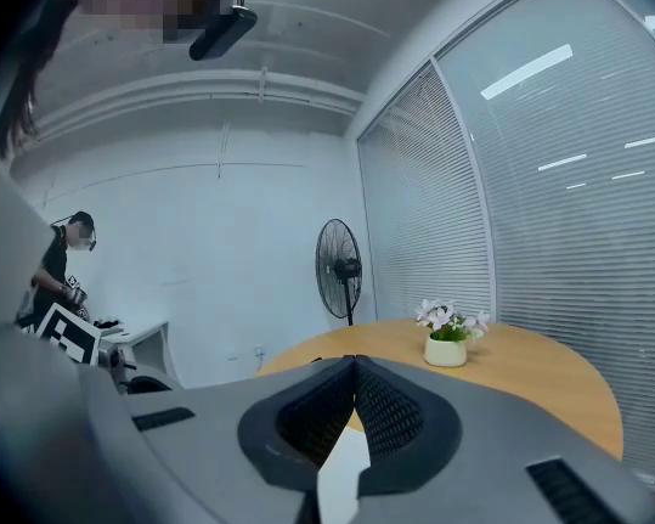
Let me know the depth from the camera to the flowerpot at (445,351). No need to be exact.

The depth at the flowerpot at (445,351) is 409mm.

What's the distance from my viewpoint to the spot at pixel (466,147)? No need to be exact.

From where the picture was taken, the spot at pixel (466,147) is about 710mm away.

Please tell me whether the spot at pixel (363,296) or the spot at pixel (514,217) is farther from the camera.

Between the spot at pixel (363,296) and the spot at pixel (514,217), the more distant from the lens is the spot at pixel (363,296).

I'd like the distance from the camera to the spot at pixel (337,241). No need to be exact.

The depth of the spot at pixel (337,241) is 1467mm.

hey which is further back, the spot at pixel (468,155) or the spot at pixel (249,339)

In terms of distance to the camera, between the spot at pixel (468,155) and the spot at pixel (249,339) the larger belongs to the spot at pixel (249,339).

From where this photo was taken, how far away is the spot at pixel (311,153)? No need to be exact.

The range from the camera to the spot at pixel (311,153) is 1829mm.

